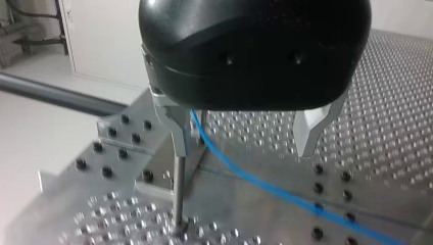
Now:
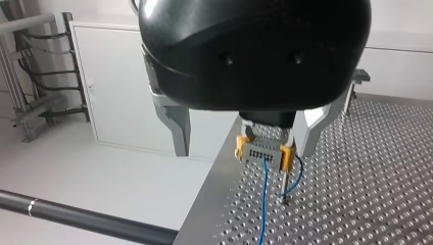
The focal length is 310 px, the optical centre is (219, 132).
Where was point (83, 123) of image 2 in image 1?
[61, 55]
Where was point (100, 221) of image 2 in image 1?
[59, 94]
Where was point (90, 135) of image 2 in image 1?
[68, 67]
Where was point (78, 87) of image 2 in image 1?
[56, 15]
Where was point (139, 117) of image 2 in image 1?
[118, 50]
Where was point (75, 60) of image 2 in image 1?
out of view
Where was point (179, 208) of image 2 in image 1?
hidden
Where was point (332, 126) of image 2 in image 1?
hidden
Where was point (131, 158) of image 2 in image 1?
[109, 93]
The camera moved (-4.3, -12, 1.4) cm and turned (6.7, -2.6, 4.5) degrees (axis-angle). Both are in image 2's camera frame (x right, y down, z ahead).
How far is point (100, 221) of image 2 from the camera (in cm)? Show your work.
Same point in image 1: (59, 94)
Lens distortion: small
Without the rotation = (59, 94) rotated by (-6.7, 2.6, -4.5) degrees = (76, 143)
Parallax in y = 143 - 221 = -78 px
Pixels from centre = 143 - 132 = 11 px
Depth = (focal length × move down - pixels from centre × move ahead) / parallax = (310 × (-12) - 11 × 1.4) / (-78) = (-3720 - 15.4) / (-78) = -3735.4 / (-78) = 47.9 cm
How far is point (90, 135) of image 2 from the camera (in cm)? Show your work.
Same point in image 1: (68, 67)
Lens distortion: small
Without the rotation = (68, 67) rotated by (-6.7, 2.6, -4.5) degrees = (84, 116)
Parallax in y = 116 - 135 = -19 px
Pixels from centre = 116 - 132 = -16 px
Depth = (focal length × move down - pixels from centre × move ahead) / parallax = (310 × (-12) - (-16) × 1.4) / (-19) = (-3720 - (-22.4)) / (-19) = -3697.6 / (-19) = 194.6 cm
